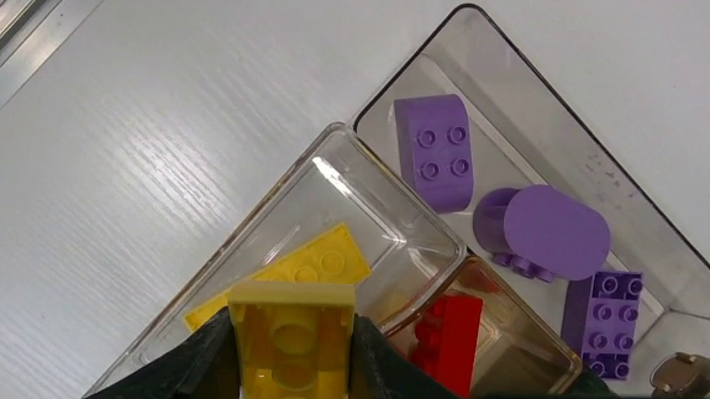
Pushing the yellow brick @ (294, 326) away from the red block @ (447, 329): left or right, camera view? -> left
Were this image turned on its side counterclockwise, would the yellow brick @ (294, 326) be shown below or above the red block @ (447, 329)? -> below
